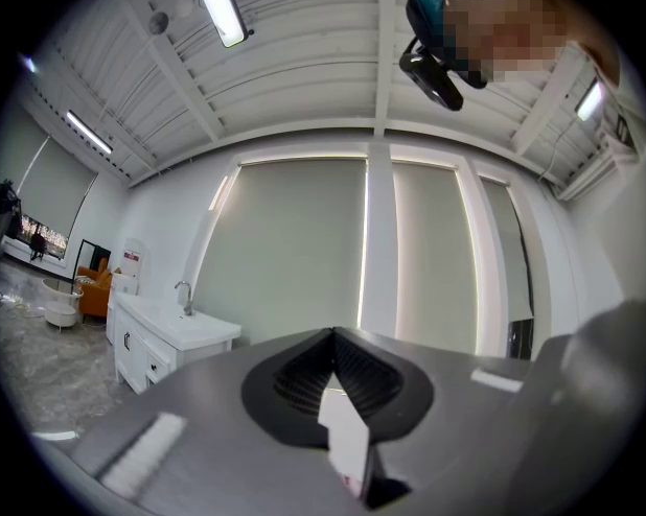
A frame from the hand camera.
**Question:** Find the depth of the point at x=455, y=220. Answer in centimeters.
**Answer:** 112.8 centimeters

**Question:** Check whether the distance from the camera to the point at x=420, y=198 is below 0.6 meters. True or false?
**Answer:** false

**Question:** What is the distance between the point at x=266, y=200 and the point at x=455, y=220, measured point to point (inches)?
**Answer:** 70.9 inches

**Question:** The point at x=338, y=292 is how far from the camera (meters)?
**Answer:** 1.114 meters

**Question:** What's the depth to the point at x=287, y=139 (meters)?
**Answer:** 1.464 meters

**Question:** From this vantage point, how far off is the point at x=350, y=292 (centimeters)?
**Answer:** 110.1 centimeters

